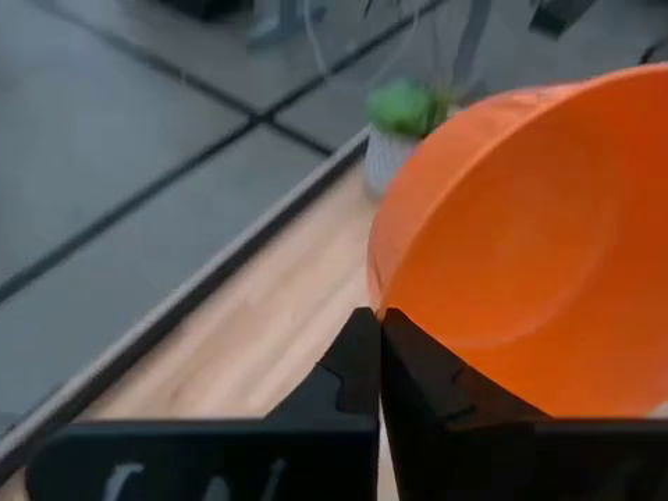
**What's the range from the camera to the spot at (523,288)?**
The camera is 16.6 centimetres from the spot at (523,288).

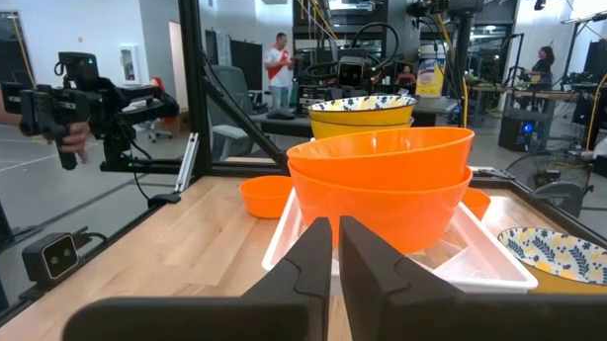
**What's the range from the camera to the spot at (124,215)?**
The camera is 253.8 centimetres from the spot at (124,215).

